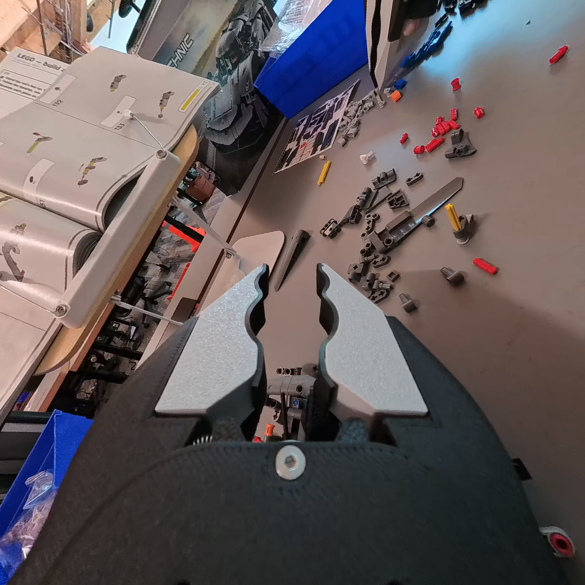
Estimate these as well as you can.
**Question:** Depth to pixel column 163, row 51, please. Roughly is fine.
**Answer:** 47 cm

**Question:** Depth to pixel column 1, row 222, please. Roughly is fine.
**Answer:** 24 cm

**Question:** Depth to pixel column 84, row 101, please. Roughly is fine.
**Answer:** 31 cm

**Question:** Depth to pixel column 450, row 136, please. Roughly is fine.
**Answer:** 24 cm

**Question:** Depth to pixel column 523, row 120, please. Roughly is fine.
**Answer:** 19 cm

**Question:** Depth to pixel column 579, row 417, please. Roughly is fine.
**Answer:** 11 cm

